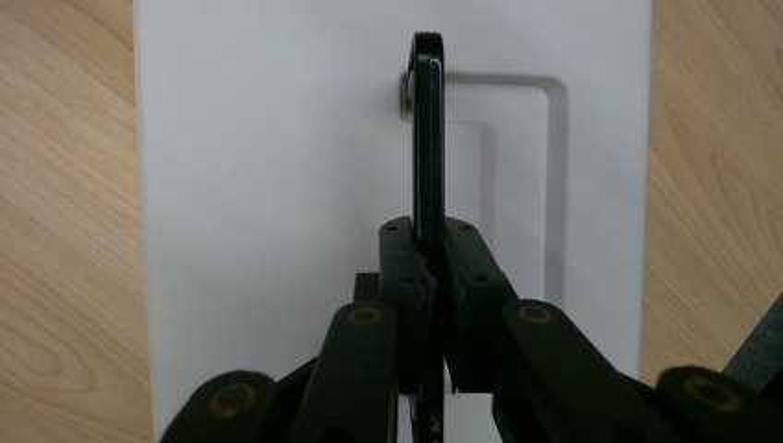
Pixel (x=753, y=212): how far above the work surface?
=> 0.000 m
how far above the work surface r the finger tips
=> 0.050 m
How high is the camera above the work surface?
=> 0.159 m
